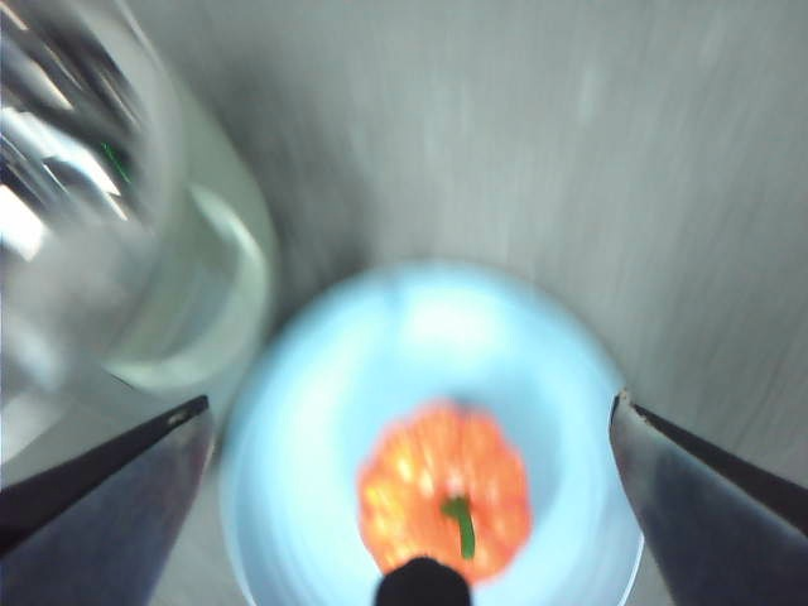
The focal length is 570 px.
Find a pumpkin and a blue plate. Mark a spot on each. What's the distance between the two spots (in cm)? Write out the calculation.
Pumpkin: at (442, 480), depth ≈ 23.6 cm
Blue plate: at (399, 337), depth ≈ 31.2 cm
Difference across the image ≈ 5.8 cm
Depth difference = 31.2 - 23.6 = 7.6 cm
Distance = sqrt(difference across the image^2 + depth difference^2) = sqrt(5.8^2 + 7.6^2) = 9.6 cm
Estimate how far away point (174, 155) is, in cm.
20.5
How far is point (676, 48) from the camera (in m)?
0.365
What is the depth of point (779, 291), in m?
0.309
